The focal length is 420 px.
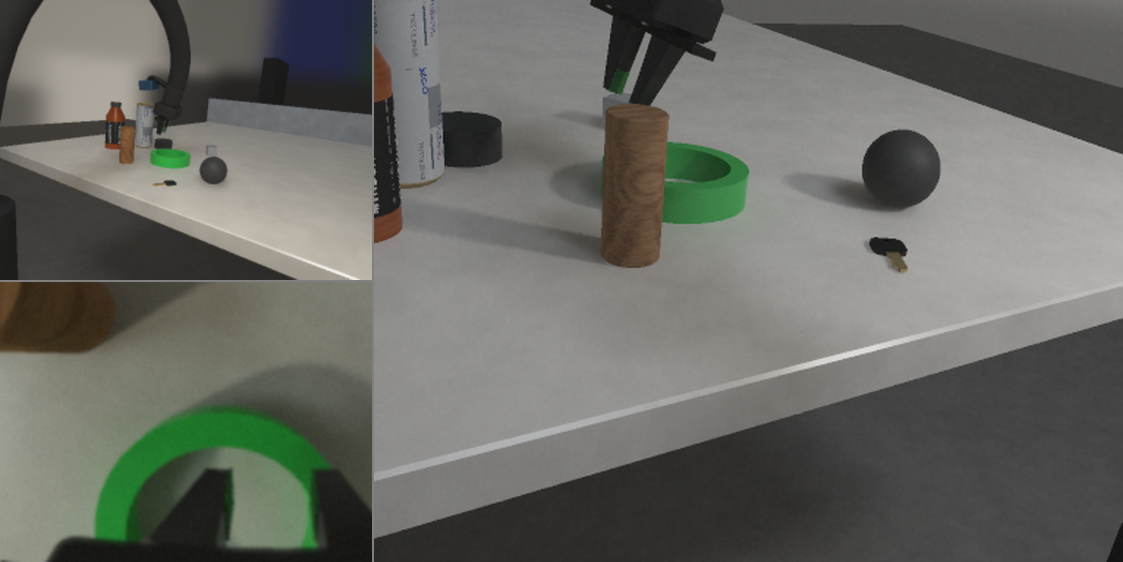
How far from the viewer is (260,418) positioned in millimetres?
151

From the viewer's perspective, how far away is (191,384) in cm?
17.5

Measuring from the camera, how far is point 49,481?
187 millimetres

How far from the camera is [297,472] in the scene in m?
0.152

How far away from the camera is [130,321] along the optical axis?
174 mm

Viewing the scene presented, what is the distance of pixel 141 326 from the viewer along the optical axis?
17.3 centimetres

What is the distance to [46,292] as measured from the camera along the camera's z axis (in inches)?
4.02

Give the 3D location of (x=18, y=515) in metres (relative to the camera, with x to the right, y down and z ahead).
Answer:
(-0.082, 0.045, 0.192)

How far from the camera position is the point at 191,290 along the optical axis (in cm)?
16.9

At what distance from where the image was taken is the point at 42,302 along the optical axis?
10.2 centimetres
